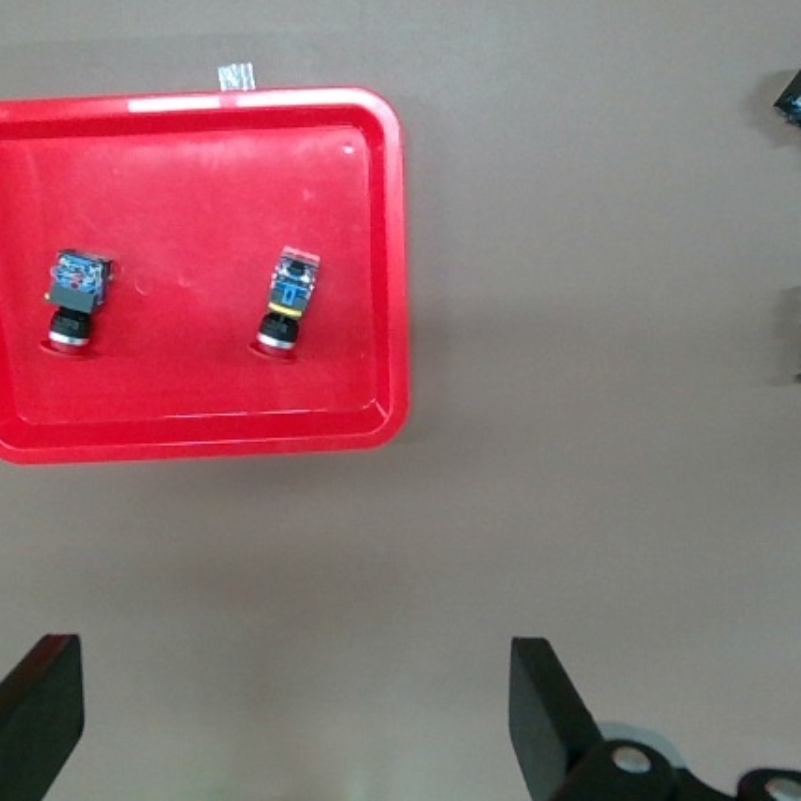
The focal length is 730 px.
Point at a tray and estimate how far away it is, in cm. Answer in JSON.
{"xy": [191, 184], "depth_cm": 53.1}
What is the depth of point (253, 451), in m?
0.561
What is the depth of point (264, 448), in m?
0.560
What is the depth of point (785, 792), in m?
0.095
